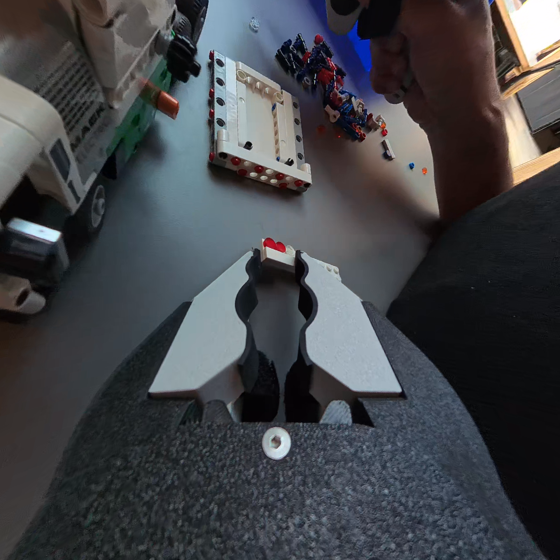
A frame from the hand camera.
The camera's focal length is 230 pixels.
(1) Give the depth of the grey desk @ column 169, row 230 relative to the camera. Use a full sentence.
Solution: From the look of it, the grey desk @ column 169, row 230 is 5.0 inches from the camera.
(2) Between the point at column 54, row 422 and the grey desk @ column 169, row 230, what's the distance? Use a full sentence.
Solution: The straight-line distance between the point at column 54, row 422 and the grey desk @ column 169, row 230 is 3.7 inches.
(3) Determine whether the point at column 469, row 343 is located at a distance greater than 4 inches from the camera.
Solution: yes
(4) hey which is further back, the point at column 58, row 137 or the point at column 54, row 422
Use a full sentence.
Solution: When the point at column 58, row 137 and the point at column 54, row 422 are compared by camera distance, the farther is the point at column 54, row 422.
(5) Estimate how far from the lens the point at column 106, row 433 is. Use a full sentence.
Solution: The estimated depth of the point at column 106, row 433 from the camera is 2.2 inches.
